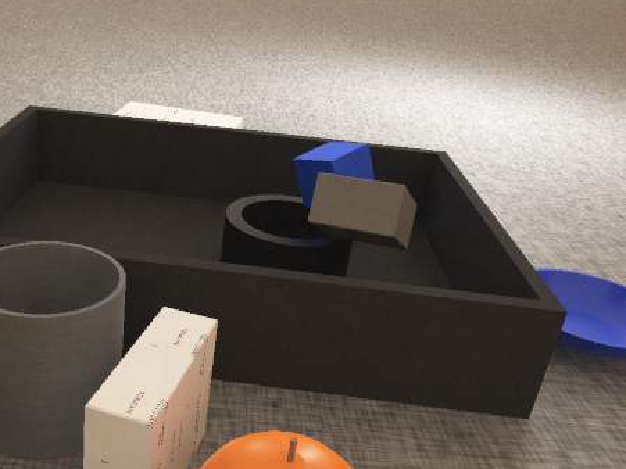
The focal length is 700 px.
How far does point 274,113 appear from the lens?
41.21 inches

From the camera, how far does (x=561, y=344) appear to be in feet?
1.761

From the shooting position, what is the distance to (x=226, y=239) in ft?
1.733

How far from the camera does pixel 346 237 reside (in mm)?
516

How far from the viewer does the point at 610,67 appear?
75.22 inches

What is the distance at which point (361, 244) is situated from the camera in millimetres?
639

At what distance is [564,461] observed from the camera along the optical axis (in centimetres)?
41.4

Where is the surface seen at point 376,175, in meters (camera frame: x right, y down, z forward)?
(0.059, -0.056, 0.683)

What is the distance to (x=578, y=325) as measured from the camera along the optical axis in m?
0.560

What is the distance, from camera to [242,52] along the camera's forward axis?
149.3 centimetres
